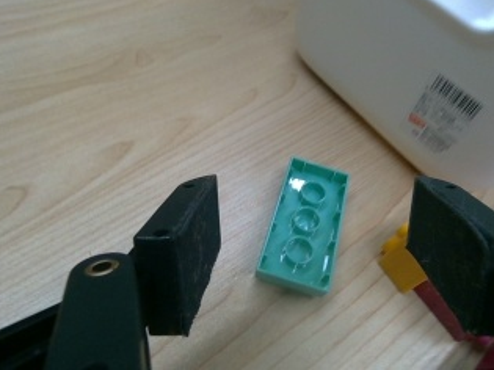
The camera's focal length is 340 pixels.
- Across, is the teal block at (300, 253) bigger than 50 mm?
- No.
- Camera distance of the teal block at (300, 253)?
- ~15.3 cm.
